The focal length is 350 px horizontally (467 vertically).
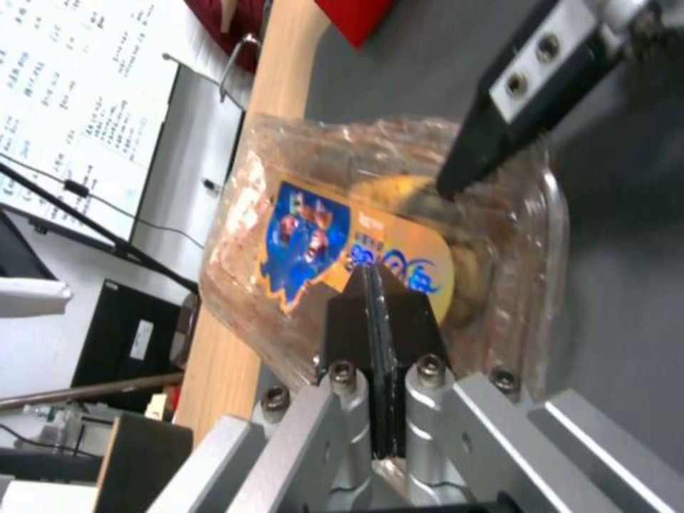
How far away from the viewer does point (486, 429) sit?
0.230ft

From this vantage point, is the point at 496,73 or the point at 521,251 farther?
the point at 521,251

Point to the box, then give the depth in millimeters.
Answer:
(417, 239), 151 millimeters

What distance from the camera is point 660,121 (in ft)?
0.346

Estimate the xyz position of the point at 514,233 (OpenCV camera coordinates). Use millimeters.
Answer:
(65, -7, 129)

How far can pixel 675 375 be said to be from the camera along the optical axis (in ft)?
0.288

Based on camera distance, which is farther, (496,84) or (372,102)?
(372,102)

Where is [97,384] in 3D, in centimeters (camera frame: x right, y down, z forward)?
(-146.0, 56.7, 204.9)

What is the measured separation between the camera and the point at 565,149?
128 millimetres

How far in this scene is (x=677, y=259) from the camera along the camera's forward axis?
9.3 cm

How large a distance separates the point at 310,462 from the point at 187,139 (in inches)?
109.91

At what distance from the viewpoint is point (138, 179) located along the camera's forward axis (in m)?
2.098

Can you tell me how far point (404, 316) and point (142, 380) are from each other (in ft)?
7.983

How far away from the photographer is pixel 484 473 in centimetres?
7.3

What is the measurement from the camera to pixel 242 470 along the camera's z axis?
0.079m

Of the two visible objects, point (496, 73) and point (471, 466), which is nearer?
point (471, 466)

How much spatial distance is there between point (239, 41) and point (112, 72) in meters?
1.001

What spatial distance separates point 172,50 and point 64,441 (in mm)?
1320
